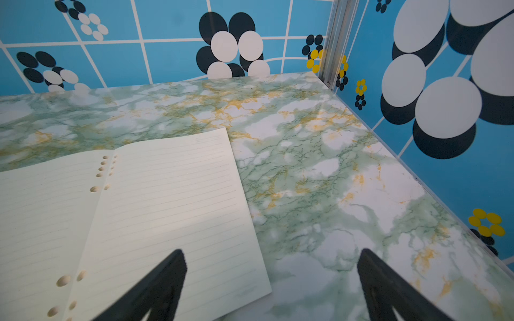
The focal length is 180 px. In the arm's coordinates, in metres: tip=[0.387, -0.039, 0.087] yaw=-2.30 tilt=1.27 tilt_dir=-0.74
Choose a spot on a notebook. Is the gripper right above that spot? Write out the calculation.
Notebook: pixel (99, 212)
Spot straight below the gripper: (260, 294)
Offset right in the picture ≈ -0.167 m
Offset up in the picture ≈ 0.060 m
Picture right, in the arm's axes = (cos(yaw), sin(yaw)) = (cos(-2.30), sin(-2.30)) = (-0.666, -0.746)
Picture up, in the arm's axes = (-sin(yaw), cos(yaw)) = (0.746, -0.666)
Move = offset right · picture right + offset up · picture up = -0.167 · (-0.666, -0.746) + 0.060 · (0.746, -0.666) = (0.156, 0.085) m
New position = tip + move = (0.387, -0.039) + (0.156, 0.085) = (0.543, 0.046) m
Length of the move = √(0.156² + 0.085²) = 0.178 m
Lined up (within 0.02 m)? 0.178 ≥ 0.02, so no
